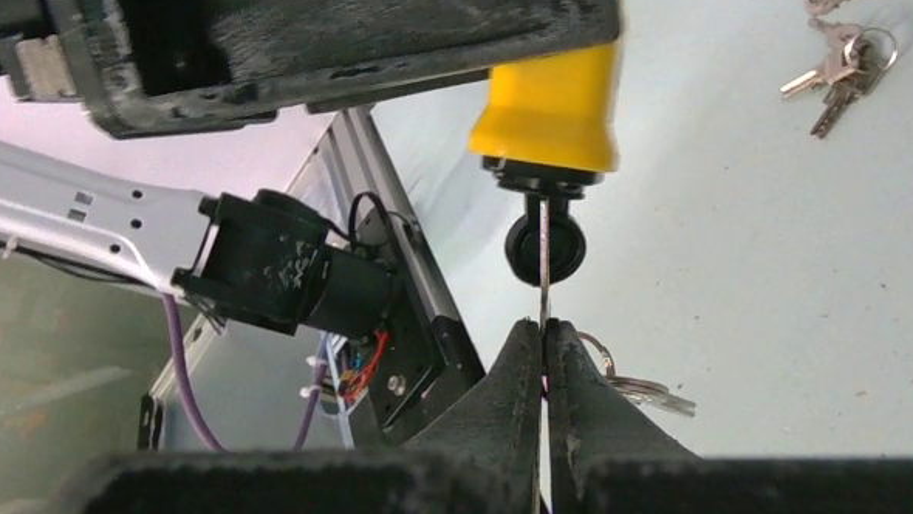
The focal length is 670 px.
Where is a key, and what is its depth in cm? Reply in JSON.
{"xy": [854, 87], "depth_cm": 30.0}
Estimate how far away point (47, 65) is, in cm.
10.1
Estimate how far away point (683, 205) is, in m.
0.353
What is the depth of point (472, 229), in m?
0.484
